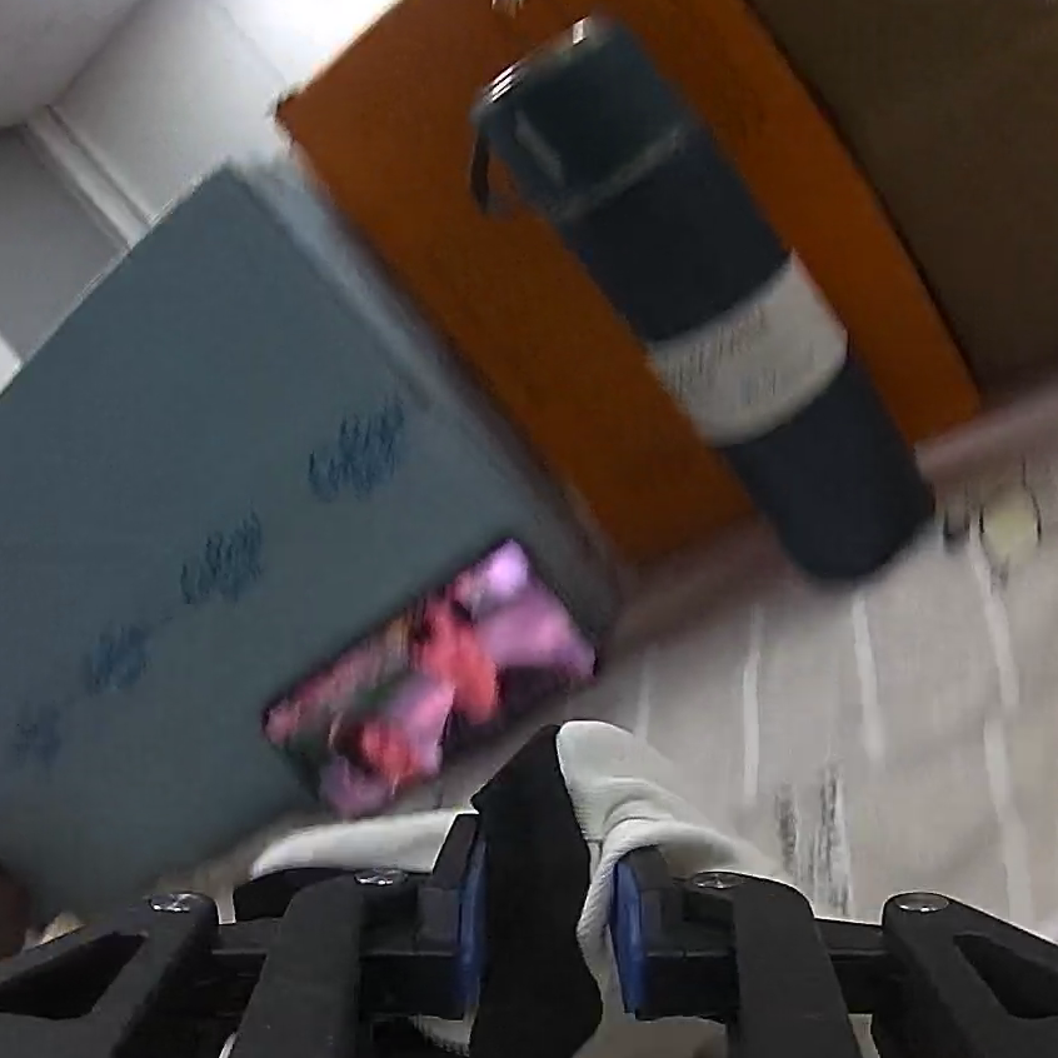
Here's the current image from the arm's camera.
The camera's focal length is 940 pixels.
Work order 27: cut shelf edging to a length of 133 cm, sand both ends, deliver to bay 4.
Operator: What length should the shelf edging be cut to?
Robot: The shelf edging should be cut to 133 cm.
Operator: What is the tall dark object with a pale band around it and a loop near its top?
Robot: It looks like a drink bottle or flask.
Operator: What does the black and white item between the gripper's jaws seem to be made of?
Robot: It seems to be made of soft fabric.
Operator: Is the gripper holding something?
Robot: Yes, it is.
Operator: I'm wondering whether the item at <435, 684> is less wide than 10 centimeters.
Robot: Yes
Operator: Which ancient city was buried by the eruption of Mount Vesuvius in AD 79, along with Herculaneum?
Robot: Pompeii
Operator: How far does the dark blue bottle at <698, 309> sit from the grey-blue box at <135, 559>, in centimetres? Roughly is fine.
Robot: 29 centimeters
